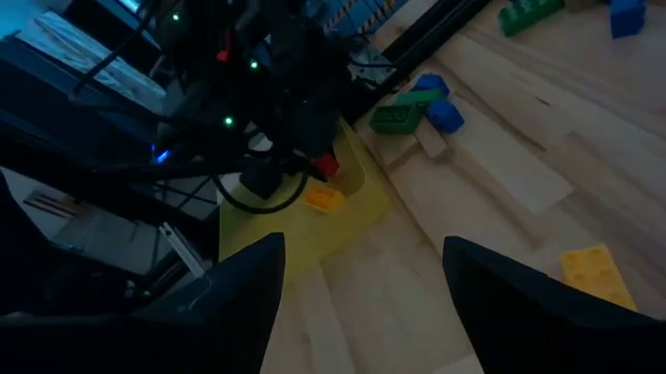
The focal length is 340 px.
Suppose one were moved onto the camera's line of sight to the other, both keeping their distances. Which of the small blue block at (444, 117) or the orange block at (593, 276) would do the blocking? The orange block.
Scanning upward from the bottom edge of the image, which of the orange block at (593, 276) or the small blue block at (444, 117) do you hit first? The orange block.
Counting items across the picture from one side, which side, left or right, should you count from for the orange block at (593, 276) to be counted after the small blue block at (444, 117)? Left.
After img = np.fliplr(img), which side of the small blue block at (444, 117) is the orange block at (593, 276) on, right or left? Left.
